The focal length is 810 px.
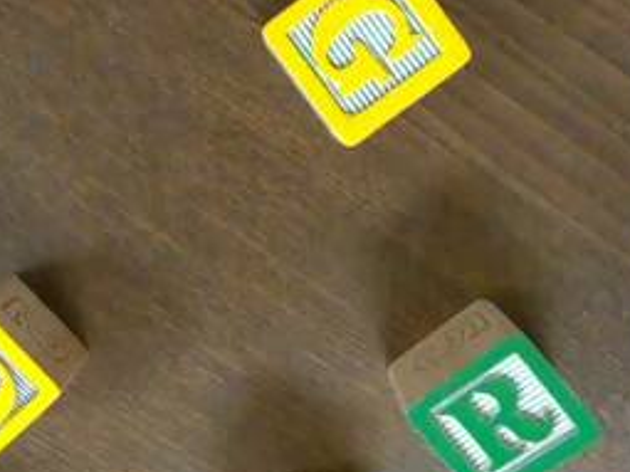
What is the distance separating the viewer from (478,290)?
0.687 feet

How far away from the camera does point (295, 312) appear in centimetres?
20.9

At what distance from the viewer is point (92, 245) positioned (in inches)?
8.04

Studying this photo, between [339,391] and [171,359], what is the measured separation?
0.04 metres

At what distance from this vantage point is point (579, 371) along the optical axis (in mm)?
214

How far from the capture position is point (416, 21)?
6.74 inches

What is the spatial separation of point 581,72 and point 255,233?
8.4 centimetres

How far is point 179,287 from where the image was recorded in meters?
0.21

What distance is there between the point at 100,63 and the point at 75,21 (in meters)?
0.01

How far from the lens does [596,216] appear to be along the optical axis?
0.684ft

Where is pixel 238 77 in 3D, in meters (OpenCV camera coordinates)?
(-0.019, -0.039, 0.200)

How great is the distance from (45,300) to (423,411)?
0.10 m

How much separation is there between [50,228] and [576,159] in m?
0.13

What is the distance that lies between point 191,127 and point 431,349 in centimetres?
8.0

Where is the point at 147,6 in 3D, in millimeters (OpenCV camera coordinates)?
(-41, -56, 196)

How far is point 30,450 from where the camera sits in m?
0.21

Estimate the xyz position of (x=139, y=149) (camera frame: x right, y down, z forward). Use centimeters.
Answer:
(-4.5, -2.2, 20.1)

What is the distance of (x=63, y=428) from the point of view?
0.695 feet
